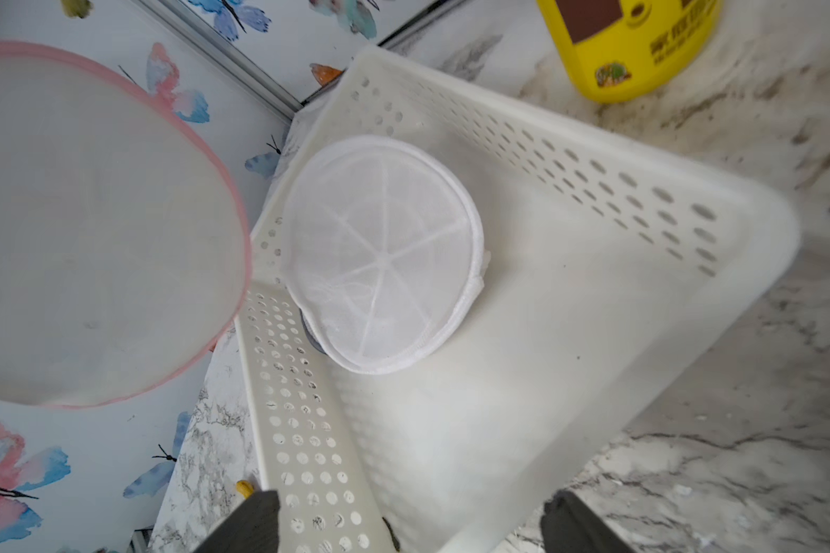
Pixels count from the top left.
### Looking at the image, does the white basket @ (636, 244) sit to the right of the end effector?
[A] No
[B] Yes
B

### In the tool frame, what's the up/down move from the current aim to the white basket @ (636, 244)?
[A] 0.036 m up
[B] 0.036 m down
A

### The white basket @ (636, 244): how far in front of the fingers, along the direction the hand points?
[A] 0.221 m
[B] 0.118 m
B

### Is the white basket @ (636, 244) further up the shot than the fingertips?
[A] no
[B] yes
B

